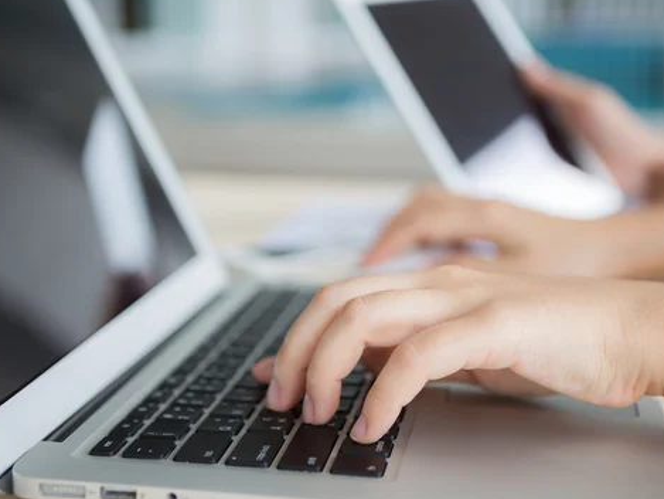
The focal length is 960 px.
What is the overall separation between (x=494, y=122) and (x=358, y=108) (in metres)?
4.25

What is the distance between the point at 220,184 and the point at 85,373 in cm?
88

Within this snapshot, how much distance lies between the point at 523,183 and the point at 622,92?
454 cm

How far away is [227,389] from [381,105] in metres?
3.81

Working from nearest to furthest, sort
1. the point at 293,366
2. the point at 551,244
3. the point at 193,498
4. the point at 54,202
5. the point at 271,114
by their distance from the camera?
the point at 193,498
the point at 293,366
the point at 54,202
the point at 551,244
the point at 271,114

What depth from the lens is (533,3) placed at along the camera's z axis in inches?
189

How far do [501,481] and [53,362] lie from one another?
28cm

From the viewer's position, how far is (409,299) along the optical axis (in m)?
0.54

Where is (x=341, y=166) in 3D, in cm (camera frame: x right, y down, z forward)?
(3, -22, 259)

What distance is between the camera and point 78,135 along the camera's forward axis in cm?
75

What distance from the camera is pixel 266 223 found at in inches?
46.9

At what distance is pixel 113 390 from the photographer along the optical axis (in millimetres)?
605

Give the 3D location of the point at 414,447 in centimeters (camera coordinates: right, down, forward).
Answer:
(4, 11, 51)

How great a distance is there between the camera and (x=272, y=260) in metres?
1.00

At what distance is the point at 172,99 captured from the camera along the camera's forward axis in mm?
3671

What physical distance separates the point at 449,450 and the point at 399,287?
0.37 feet

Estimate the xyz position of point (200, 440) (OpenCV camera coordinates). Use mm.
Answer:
(-70, 101, 509)

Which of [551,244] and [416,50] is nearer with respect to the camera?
[551,244]

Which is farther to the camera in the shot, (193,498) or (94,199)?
(94,199)

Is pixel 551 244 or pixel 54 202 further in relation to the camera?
pixel 551 244

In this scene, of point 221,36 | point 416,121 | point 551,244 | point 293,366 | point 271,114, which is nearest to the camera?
point 293,366

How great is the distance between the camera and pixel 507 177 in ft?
3.83

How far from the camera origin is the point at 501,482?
1.54 ft
